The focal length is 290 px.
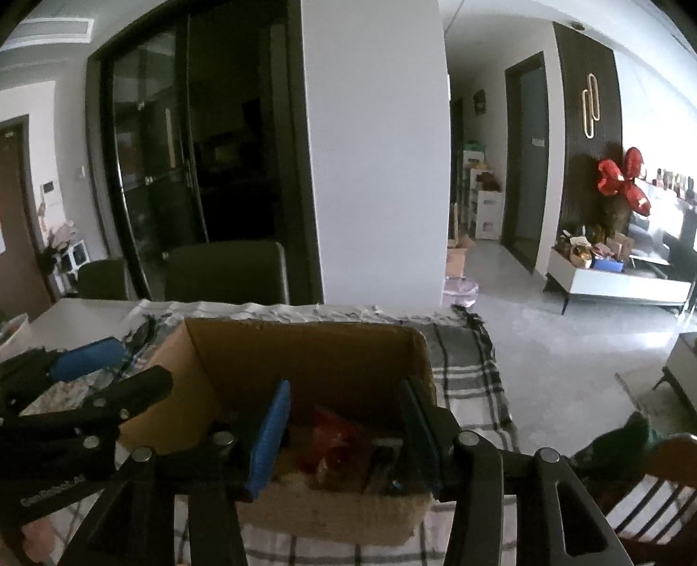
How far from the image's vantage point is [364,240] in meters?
1.286

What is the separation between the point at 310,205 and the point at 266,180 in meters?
0.354

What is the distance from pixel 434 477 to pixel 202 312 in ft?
1.959

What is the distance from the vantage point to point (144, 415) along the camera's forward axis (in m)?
0.178

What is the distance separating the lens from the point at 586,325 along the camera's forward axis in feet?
5.011

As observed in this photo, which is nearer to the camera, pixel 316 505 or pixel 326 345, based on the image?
pixel 316 505

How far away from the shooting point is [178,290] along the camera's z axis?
655 mm

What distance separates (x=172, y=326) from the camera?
0.516 meters

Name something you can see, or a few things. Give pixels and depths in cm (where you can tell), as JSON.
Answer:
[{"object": "red packet", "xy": [336, 437], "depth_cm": 24.4}, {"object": "wooden chair", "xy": [658, 493]}, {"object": "table", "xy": [74, 311]}, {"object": "white pillar", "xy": [373, 147], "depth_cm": 109.7}]

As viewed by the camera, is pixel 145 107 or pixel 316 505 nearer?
pixel 316 505

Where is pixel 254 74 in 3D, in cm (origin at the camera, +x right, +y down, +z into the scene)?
(-47.0, -107.9, 112.9)

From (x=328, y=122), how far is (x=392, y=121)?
0.854ft

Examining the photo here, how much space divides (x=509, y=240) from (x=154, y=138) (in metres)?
3.388

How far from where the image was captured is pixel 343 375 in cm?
25.5

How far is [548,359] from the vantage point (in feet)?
4.275

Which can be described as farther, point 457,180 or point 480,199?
point 457,180

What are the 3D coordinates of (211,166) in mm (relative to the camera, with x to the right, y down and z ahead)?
(-725, -640, 1333)

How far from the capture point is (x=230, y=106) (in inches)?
47.24
